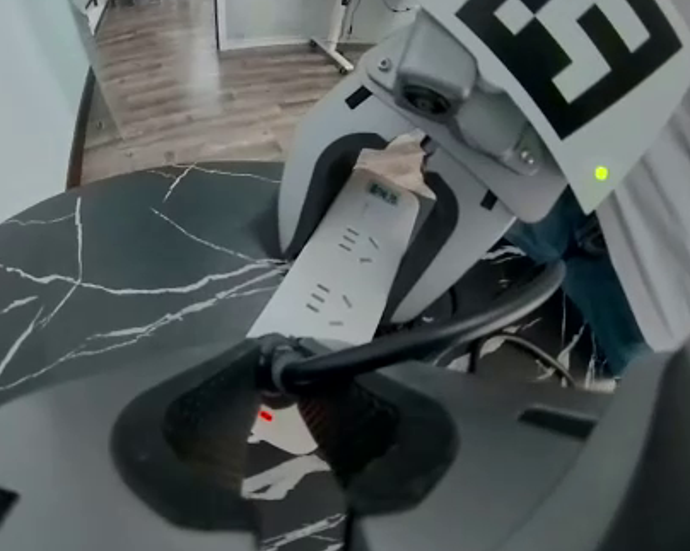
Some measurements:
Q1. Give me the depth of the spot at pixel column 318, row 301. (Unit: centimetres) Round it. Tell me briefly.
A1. About 13 cm from the camera.

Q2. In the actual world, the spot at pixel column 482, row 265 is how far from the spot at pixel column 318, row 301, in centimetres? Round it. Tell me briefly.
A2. About 15 cm apart.

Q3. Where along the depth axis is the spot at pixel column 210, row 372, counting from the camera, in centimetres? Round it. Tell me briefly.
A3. 8 cm, roughly.

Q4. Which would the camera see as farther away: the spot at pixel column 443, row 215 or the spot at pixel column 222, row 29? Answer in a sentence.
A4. The spot at pixel column 222, row 29, it's more distant.

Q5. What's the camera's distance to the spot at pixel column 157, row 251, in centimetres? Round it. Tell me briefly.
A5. Somewhere near 14 cm.

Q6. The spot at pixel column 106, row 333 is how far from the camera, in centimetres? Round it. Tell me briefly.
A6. Estimated at 11 cm.

